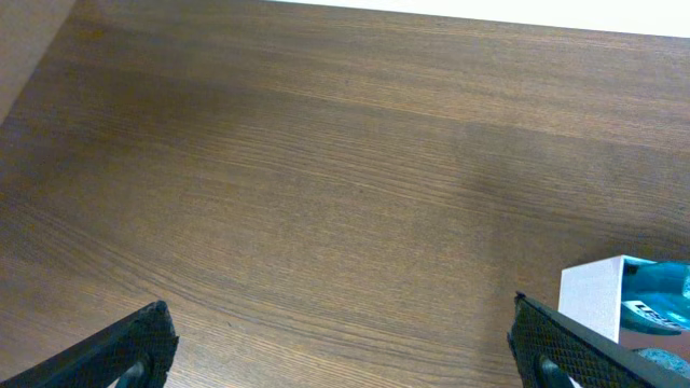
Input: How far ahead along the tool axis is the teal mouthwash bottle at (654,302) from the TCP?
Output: That'd be 9.6 cm.
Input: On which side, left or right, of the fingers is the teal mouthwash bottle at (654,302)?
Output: That's right.
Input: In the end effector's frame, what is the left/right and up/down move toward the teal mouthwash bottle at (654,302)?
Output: It's 19.6 cm right and 8.5 cm down in the gripper's frame.
